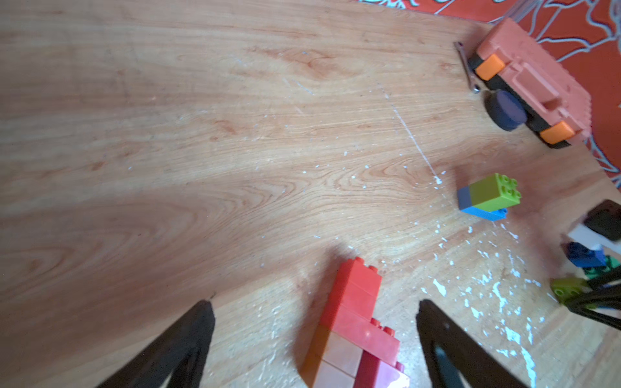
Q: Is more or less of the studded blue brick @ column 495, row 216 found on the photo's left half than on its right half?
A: less
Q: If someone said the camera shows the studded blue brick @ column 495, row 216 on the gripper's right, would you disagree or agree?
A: agree
